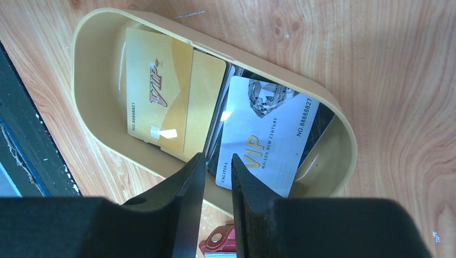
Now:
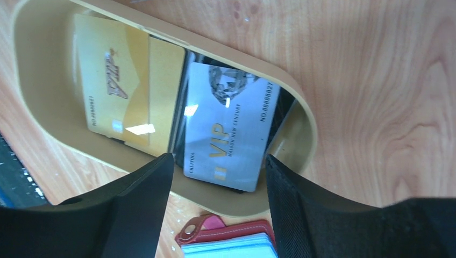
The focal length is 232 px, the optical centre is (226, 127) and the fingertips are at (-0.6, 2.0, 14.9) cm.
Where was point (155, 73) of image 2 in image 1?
[196, 84]
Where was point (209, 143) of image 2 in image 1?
[243, 154]
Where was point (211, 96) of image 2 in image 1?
[249, 109]
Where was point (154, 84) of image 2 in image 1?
[193, 94]
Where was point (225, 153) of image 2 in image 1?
[258, 165]
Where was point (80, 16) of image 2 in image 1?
[132, 30]
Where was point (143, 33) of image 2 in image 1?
[188, 46]
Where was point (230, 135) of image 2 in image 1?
[265, 147]
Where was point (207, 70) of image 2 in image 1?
[247, 83]
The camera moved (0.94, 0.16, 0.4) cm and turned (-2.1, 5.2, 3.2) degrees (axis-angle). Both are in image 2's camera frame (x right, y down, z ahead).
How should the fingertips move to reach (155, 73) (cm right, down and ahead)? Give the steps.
In image 1: (196, 84)
Lens distortion: small
Without the rotation = (196, 84) rotated by (2.1, -5.2, -3.2) degrees = (171, 77)
Shift in x = 171 - 155 = 16 px
Pixels from centre = 171 - 226 = -55 px
Depth = (focal length · move right - pixels from centre · move ahead) / shift = (232 · 0.94 - (-55) · 0.4) / 16 = (218.08 - (-22)) / 16 = 240.08 / 16 = 15.0 cm
Right of the camera = (x - centre x) · depth / focal length = (155 - 226) · 15.0 / 232 = -4.6 cm
Down from the camera = (y - centre y) · depth / focal length = (73 - 127) · 15.0 / 232 = -3.5 cm
Offset = (right, down, depth) - fingertips = (-4.6, -3.5, 15.0) - (-0.6, 2.0, 14.9) = (-4.0, -5.5, 0.1) cm
Between the fingers? no
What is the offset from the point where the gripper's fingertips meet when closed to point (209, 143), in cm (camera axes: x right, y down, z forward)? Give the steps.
In image 1: (243, 154)
Lens distortion: small
Without the rotation = (243, 154) rotated by (2.1, -5.2, -3.2) degrees = (223, 145)
Shift in x = 223 - 209 = 14 px
Pixels from centre = 223 - 226 = -3 px
Depth = (focal length · move right - pixels from centre · move ahead) / shift = (232 · 0.94 - (-3) · 0.4) / 14 = (218.08 - (-1.2)) / 14 = 219.28 / 14 = 15.7 cm
Right of the camera = (x - centre x) · depth / focal length = (209 - 226) · 15.7 / 232 = -1.2 cm
Down from the camera = (y - centre y) · depth / focal length = (143 - 127) · 15.7 / 232 = 1.1 cm
Offset = (right, down, depth) - fingertips = (-1.2, 1.1, 15.7) - (-0.6, 2.0, 14.9) = (-0.6, -0.9, 0.8) cm
Between the fingers? maybe
